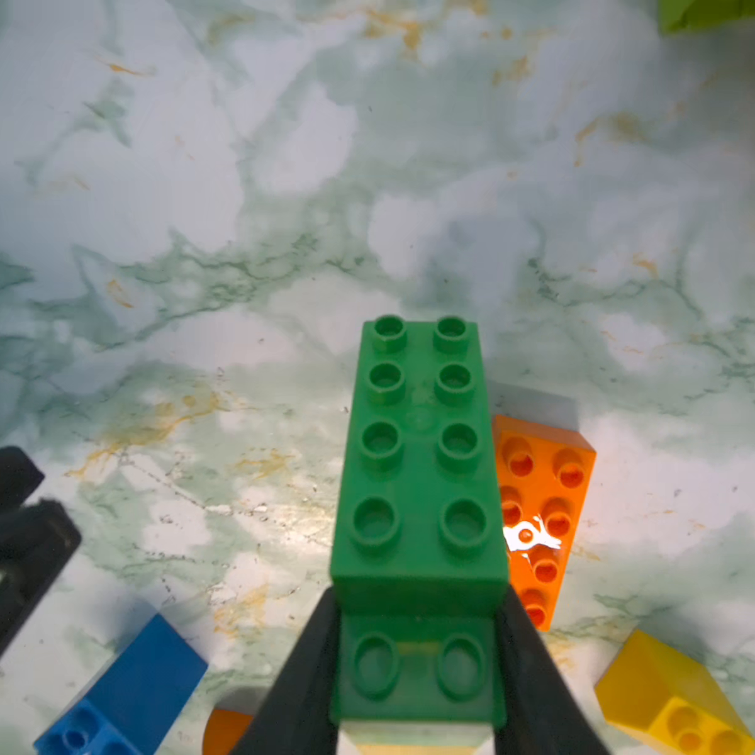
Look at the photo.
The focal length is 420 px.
Sweeping your eyes across the image from left to right, which do you reach first, the blue brick at (126, 711) or the green square brick at (420, 552)?
Answer:
the blue brick
From the camera's view, the orange oblong brick at (546, 457) is on which side of the blue brick at (126, 711): right or left?
Answer:
right
If the green square brick at (420, 552) and the orange oblong brick at (546, 457) were towed in a line straight toward the camera, would the green square brick at (420, 552) be in front?
Answer:
yes
Sliding the green square brick at (420, 552) away from the orange oblong brick at (546, 457)? Push it left or right, as the camera sees it?
Answer:
left
Which of the blue brick at (126, 711) or the orange oblong brick at (546, 457) sits with a smaller gap to the image's lower border?
Answer:
the blue brick
Which of the blue brick at (126, 711) or the orange oblong brick at (546, 457) leaves more empty space between itself and the bottom of the image?
Answer:
the orange oblong brick
